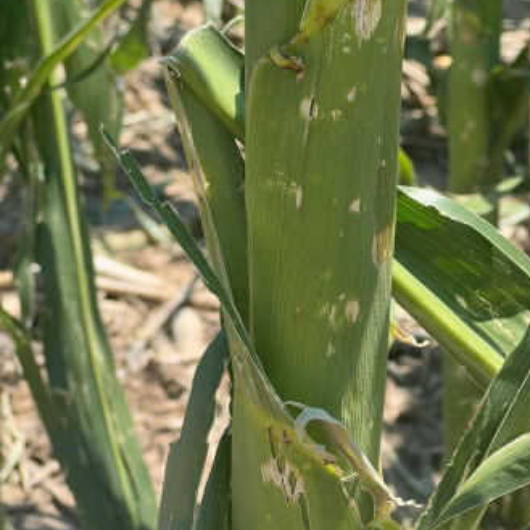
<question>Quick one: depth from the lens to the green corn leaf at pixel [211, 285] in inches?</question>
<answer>About 10.9 inches.</answer>
